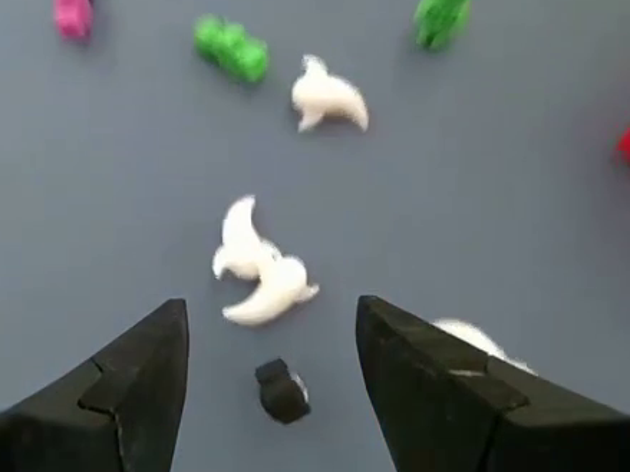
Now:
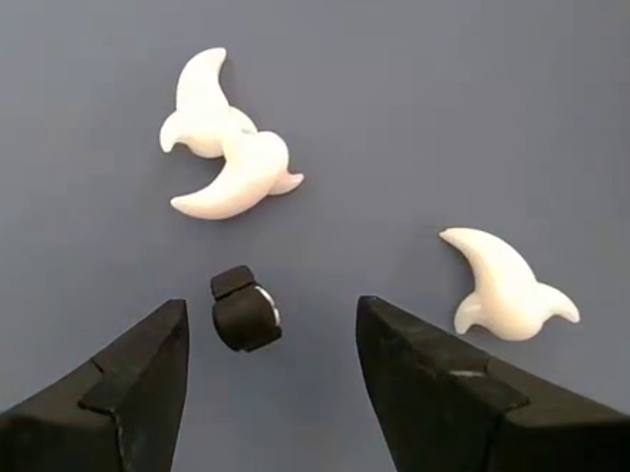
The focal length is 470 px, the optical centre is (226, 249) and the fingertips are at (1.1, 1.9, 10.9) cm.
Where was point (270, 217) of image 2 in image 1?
[297, 320]
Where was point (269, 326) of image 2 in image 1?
[300, 404]
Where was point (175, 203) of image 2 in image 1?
[224, 312]
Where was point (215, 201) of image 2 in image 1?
[254, 309]
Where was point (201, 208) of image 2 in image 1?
[243, 315]
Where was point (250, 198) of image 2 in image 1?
[280, 306]
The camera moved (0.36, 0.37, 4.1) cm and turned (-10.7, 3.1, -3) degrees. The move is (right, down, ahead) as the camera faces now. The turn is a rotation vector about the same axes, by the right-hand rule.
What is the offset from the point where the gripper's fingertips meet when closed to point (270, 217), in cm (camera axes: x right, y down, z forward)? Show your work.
Match in image 1: (297, 320)
Lens distortion: small, but the shift is too small to rely on once the turn is undone
Depth ≈ 12.7 cm
Right of the camera = (x − centre x) × depth / focal length = (270 − 226) × 12.7 / 470 = 1.2 cm
Down from the camera = (y − centre y) × depth / focal length = (217 − 249) × 12.7 / 470 = -0.9 cm
Offset = (right, down, depth) − fingertips = (1.2, -0.9, 12.7) − (1.1, 1.9, 10.9) = (0.1, -2.8, 1.8) cm
If I closed now, would that point be between the fingertips? no
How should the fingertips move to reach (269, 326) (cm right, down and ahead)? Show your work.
Match in image 1: (300, 404)
Lens distortion: small, but the shift is too small to rely on once the turn is undone
Depth ≈ 11.4 cm
Right of the camera = (x − centre x) × depth / focal length = (269 − 226) × 11.4 / 470 = 1.0 cm
Down from the camera = (y − centre y) × depth / focal length = (326 − 249) × 11.4 / 470 = 1.9 cm
Offset = (right, down, depth) − fingertips = (1.0, 1.9, 11.4) − (1.1, 1.9, 10.9) = (-0.1, 0.0, 0.5) cm
If I closed now, would that point be between the fingertips? yes
